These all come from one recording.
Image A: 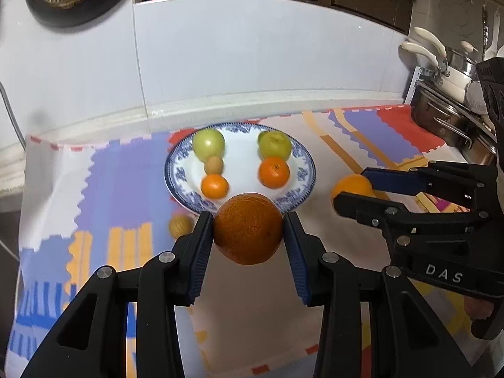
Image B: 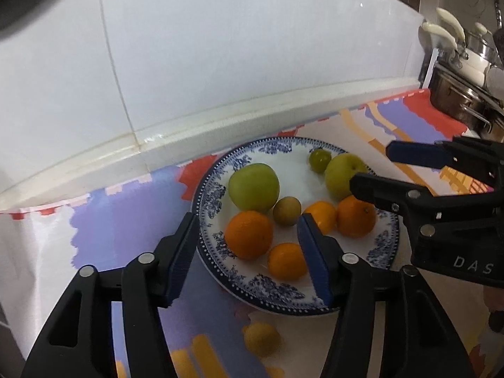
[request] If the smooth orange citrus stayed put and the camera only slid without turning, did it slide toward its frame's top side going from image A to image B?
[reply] yes
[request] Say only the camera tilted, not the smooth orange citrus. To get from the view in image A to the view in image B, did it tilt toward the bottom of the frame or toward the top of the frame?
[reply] toward the top of the frame
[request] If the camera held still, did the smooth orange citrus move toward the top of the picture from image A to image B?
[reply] no
